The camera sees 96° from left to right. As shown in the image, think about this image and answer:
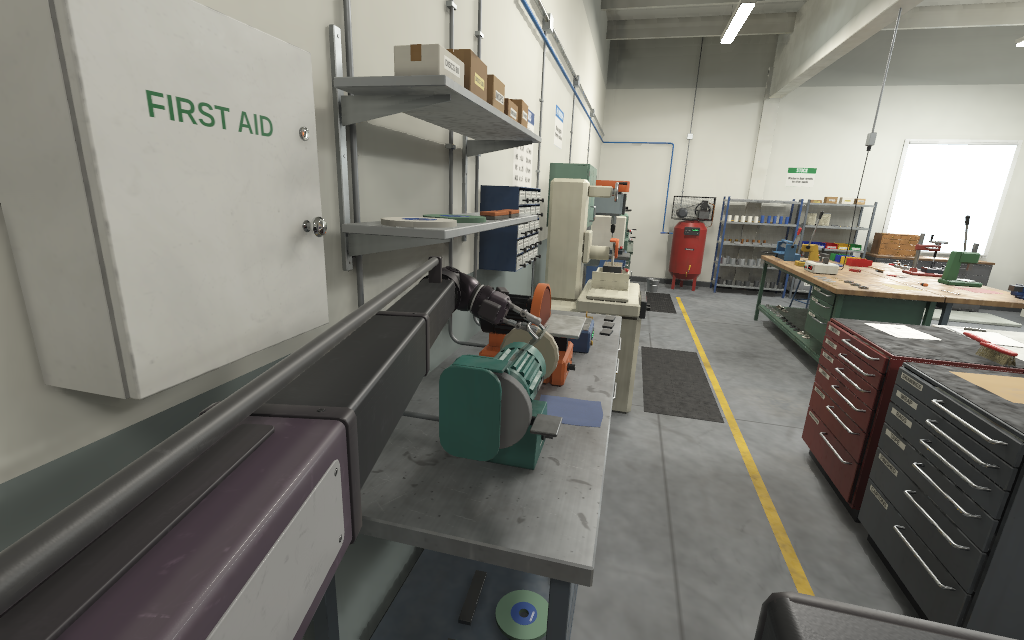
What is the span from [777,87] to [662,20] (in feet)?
6.62

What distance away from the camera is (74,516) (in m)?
0.16

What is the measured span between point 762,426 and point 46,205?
3655 mm

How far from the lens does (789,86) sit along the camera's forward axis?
21.940 feet

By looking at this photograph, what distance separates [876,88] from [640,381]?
22.538 feet

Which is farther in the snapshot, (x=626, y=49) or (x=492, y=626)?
(x=626, y=49)

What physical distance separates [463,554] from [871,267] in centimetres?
574.6

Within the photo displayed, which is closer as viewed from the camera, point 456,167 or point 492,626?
point 492,626

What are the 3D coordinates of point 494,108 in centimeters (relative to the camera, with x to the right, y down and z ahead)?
(-4.6, -55.8, 122.4)

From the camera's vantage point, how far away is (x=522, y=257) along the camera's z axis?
7.409 feet

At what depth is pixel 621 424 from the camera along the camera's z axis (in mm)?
3189

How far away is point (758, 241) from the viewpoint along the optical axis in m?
7.71

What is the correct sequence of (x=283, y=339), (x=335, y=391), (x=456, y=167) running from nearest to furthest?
1. (x=335, y=391)
2. (x=283, y=339)
3. (x=456, y=167)

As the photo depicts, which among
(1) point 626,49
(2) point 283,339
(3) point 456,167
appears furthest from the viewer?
(1) point 626,49

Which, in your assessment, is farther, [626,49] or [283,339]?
[626,49]

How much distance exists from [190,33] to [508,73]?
2.04m

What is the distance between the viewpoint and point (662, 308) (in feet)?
21.73

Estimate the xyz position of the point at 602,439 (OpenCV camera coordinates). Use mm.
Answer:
(248, 328, 1272)

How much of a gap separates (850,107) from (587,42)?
16.346ft

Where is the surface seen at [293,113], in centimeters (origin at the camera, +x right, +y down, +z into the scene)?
(-34.4, -32.5, 72.9)

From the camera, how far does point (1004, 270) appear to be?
729.4 cm

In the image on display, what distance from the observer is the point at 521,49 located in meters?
2.53

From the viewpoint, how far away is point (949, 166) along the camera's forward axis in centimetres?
711.8
